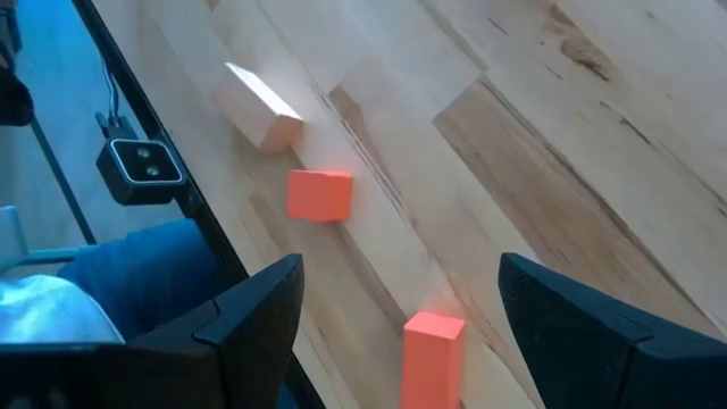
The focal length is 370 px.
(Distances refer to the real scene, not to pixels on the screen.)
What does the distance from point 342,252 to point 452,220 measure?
79mm

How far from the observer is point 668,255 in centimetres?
17.8

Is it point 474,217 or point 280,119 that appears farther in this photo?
point 280,119

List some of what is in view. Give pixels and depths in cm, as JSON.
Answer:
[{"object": "red block", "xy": [432, 348], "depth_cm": 19.7}, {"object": "red cube", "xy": [320, 194], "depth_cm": 22.7}, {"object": "pale block", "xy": [261, 108], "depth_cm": 24.2}]

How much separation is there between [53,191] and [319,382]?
2.102m

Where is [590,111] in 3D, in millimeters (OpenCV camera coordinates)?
(114, -49, 190)

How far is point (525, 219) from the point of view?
0.204 metres

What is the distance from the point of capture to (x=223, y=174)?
29.6 centimetres

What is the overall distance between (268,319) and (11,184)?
2606mm

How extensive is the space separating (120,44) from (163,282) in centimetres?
38.8

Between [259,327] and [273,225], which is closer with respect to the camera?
[259,327]

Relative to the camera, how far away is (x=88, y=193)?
163.2 cm

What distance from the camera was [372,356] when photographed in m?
0.246

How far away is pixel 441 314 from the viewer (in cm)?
22.6

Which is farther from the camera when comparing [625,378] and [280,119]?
[280,119]

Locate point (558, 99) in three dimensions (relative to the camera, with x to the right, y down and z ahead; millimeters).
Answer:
(100, -57, 195)

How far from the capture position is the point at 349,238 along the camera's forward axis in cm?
25.0

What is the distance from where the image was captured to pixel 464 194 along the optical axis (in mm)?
218
